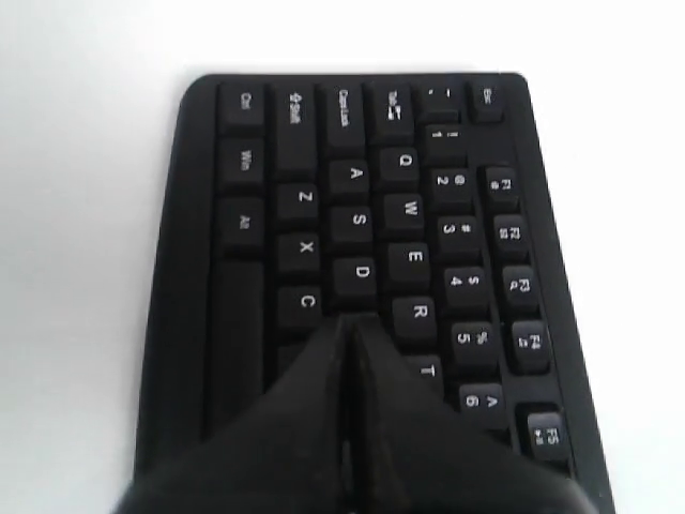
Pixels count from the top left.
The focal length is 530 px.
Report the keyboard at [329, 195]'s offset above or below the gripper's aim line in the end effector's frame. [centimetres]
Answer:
2.1 cm up
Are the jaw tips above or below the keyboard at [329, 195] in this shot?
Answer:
below
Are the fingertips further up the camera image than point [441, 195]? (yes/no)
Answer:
no
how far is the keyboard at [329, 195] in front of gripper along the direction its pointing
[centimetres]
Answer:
8.2 cm
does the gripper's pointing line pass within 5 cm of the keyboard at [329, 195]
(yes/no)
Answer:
yes
